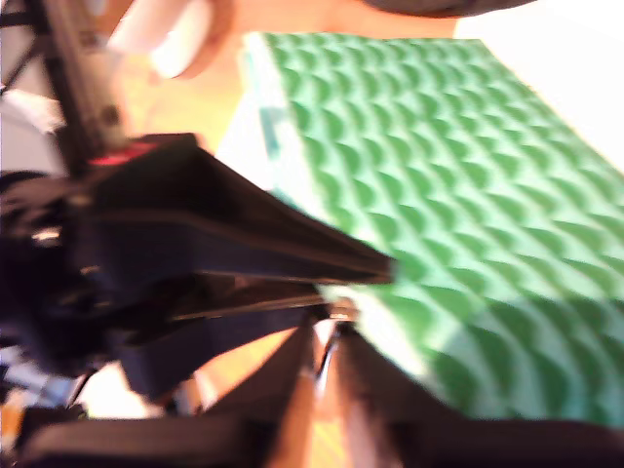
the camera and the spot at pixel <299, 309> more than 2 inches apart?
Yes.
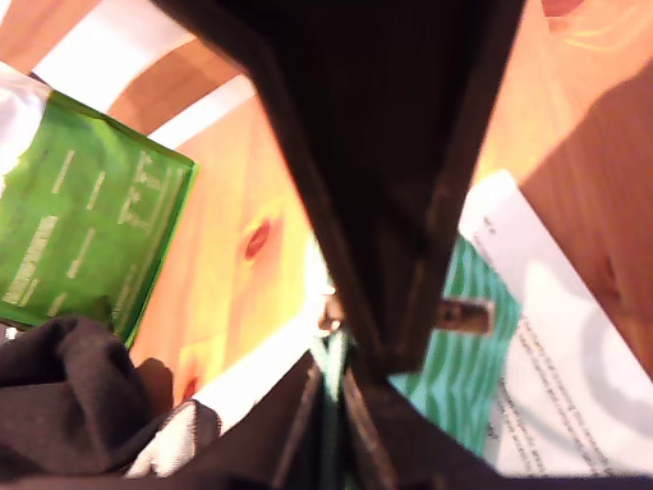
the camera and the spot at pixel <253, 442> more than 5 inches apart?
No.
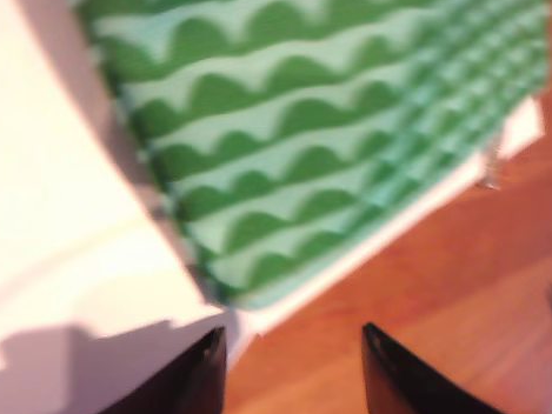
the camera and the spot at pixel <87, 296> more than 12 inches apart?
No.
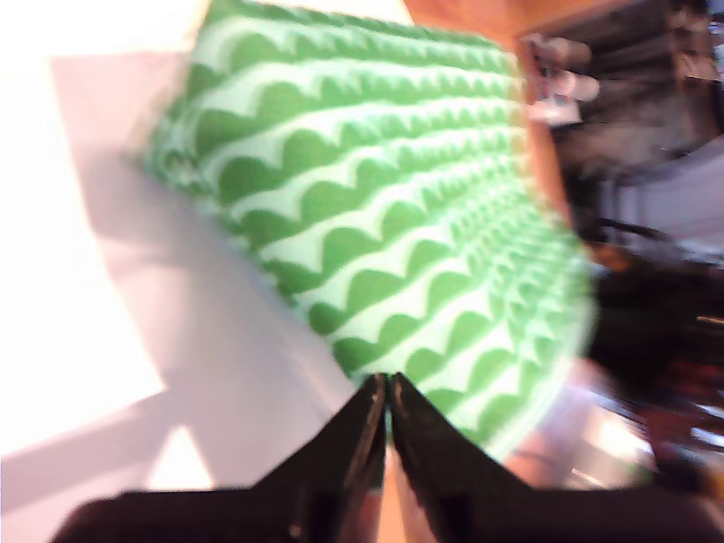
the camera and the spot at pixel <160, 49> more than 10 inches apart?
No.
